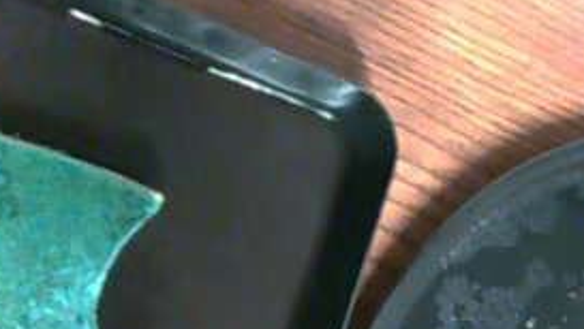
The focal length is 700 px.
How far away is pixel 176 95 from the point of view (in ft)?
0.914

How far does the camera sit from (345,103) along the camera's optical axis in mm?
279

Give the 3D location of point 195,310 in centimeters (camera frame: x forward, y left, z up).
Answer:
(27.5, 3.6, -5.6)

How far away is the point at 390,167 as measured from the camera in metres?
0.270

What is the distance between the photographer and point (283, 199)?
0.288 metres

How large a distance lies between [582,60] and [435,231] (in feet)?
0.409

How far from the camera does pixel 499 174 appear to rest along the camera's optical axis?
325 millimetres

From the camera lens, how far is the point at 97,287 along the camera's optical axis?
0.791 feet

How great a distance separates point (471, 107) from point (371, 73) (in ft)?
0.176

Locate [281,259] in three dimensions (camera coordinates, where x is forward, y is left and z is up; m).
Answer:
(0.286, 0.003, -0.039)

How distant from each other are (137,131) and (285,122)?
0.058m

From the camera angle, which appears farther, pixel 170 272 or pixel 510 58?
pixel 510 58

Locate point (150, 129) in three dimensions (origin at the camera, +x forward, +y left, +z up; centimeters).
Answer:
(27.5, 5.3, 1.4)

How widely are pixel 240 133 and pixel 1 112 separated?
0.086m

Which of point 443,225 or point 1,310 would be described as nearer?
point 1,310

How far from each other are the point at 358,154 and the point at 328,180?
0.055 ft

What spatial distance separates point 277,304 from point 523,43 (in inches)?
6.91

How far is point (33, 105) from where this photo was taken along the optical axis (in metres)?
0.264

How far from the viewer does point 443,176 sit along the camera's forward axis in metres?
0.316

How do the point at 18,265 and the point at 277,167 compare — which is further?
the point at 277,167

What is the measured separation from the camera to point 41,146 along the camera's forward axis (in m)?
0.264
